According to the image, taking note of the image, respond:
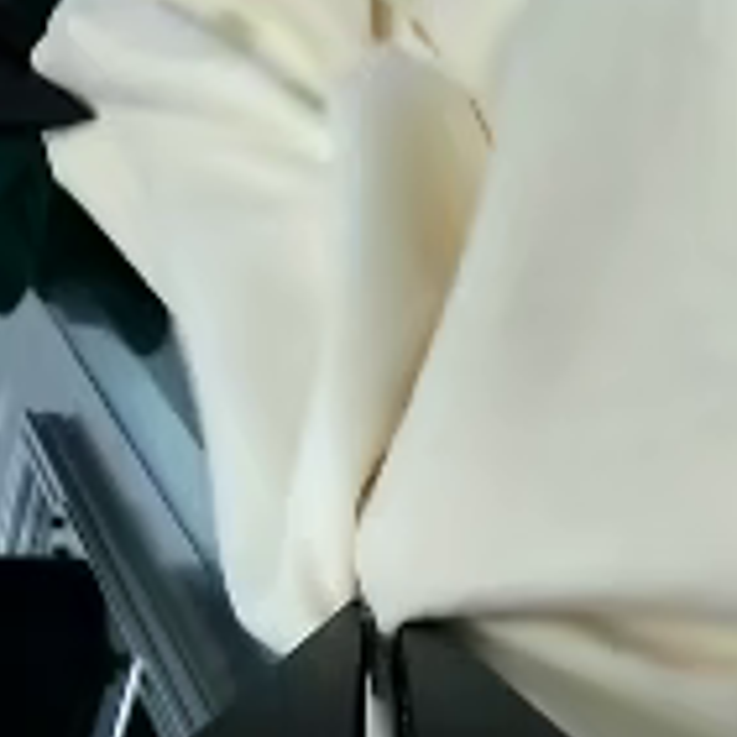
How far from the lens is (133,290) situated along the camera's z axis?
71.8cm

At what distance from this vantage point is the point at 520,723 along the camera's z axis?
0.151m

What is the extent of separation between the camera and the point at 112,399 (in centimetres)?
72.6

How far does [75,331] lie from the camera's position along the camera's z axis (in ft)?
2.595

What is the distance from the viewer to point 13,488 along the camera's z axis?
0.826 m

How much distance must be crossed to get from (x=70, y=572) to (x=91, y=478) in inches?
3.77

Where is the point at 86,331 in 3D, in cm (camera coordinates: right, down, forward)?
(-18.2, -2.3, 77.7)

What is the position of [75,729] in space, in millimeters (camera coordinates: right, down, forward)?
(-155, 191, 621)

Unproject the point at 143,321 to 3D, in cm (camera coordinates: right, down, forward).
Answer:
(-13.0, -2.7, 69.9)

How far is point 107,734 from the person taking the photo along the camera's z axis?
0.611 metres

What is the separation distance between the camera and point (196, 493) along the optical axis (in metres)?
0.613

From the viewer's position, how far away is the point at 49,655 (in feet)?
2.010

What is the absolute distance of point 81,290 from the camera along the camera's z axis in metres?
0.796

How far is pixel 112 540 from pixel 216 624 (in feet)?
0.397
